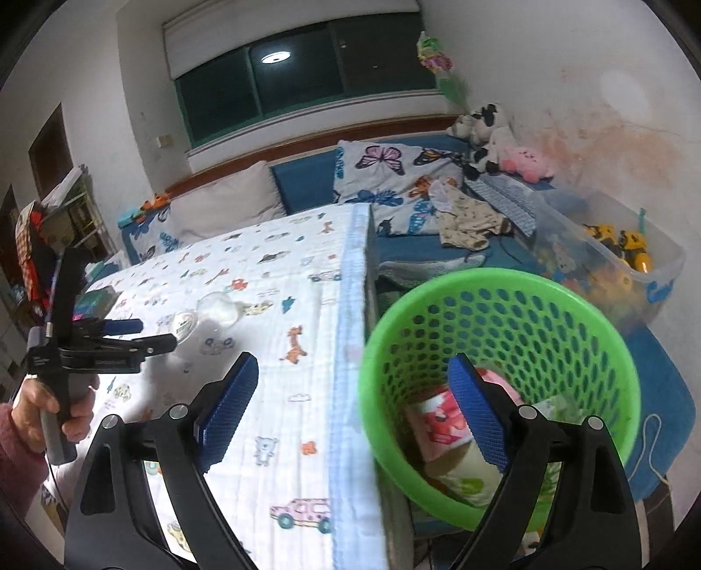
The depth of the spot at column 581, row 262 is 0.459 metres.
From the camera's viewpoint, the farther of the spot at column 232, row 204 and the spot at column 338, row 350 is the spot at column 232, row 204.
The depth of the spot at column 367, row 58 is 1.516 metres.
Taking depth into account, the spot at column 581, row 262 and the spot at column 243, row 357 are 0.681 metres apart.
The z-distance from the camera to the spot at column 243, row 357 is 0.105 metres.
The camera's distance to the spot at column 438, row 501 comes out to 0.116 metres.
